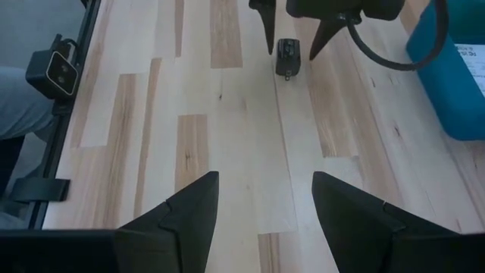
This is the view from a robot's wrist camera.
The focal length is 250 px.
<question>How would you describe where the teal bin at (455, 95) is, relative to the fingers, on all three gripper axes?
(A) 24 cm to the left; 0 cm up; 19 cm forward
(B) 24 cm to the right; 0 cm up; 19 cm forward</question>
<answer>B</answer>
